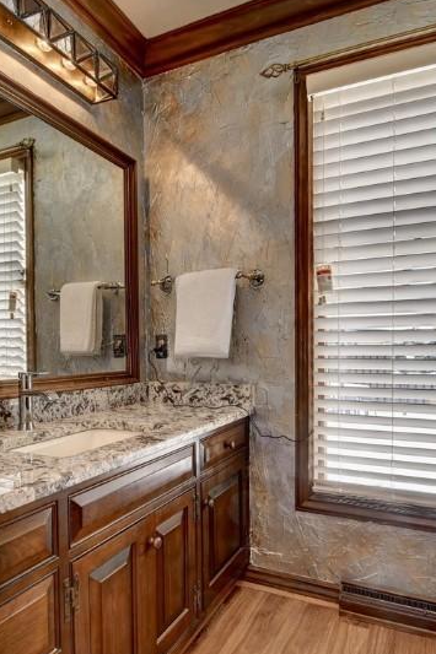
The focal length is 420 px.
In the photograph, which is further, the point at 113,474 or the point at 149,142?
the point at 149,142

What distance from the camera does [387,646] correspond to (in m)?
1.51

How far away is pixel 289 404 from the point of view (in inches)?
75.2

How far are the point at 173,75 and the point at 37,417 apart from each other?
1.78 meters

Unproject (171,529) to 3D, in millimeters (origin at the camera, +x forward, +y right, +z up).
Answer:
(1381, -156, -683)

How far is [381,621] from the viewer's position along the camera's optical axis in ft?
5.37

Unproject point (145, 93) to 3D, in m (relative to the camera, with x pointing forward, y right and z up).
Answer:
(2.32, -0.37, 1.20)

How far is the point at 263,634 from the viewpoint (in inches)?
62.2

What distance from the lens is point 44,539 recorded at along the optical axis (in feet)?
3.08

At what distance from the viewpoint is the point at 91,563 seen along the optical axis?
1.05 meters

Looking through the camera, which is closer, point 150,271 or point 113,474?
point 113,474

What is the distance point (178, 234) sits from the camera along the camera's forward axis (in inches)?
86.1

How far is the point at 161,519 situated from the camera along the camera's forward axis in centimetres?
134

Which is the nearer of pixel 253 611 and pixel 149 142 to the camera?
pixel 253 611

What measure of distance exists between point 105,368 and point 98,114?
1.15 metres

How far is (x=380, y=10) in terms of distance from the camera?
6.00 ft

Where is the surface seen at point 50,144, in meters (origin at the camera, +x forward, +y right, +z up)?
(1.75, -0.66, 0.71)

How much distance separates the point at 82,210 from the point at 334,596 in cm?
202

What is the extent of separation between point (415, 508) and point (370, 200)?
1.28 m

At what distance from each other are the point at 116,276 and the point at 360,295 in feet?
3.69

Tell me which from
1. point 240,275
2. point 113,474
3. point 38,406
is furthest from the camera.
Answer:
point 240,275

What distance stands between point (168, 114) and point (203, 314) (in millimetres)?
1073

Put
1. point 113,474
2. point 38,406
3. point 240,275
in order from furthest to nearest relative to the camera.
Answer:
point 240,275, point 38,406, point 113,474
